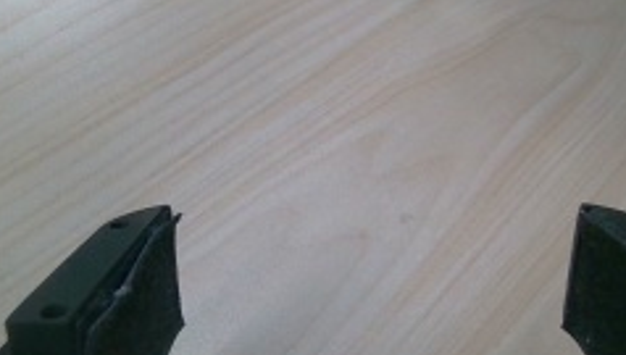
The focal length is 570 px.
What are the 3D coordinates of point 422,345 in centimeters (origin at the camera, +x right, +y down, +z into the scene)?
(3.1, 4.8, 15.9)

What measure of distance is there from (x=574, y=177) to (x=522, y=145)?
0.067 feet

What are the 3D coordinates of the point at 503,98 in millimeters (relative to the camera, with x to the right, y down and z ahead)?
(68, -28, 204)

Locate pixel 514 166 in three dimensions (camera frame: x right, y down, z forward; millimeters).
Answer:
(67, -3, 191)

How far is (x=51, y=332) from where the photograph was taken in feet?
0.204

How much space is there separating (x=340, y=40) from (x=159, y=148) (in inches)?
2.99

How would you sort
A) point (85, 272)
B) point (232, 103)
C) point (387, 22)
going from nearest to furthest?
point (85, 272) → point (232, 103) → point (387, 22)

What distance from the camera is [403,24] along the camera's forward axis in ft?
0.704

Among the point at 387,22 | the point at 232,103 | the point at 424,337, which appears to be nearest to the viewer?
the point at 424,337

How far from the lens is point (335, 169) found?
0.183 metres

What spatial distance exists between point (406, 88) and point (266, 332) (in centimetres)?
9.8

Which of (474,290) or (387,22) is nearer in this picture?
(474,290)

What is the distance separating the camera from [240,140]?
0.184m

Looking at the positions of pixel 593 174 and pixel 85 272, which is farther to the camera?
pixel 593 174

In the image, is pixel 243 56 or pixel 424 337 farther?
pixel 243 56

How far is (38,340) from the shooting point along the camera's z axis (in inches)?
2.45

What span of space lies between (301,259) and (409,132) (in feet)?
0.192

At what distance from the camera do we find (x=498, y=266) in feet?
0.568

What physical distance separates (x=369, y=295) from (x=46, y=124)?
0.369 ft

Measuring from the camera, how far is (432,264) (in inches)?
6.73

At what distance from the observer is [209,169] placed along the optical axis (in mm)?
178

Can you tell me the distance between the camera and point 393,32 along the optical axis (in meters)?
0.212

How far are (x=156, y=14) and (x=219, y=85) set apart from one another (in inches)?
1.47
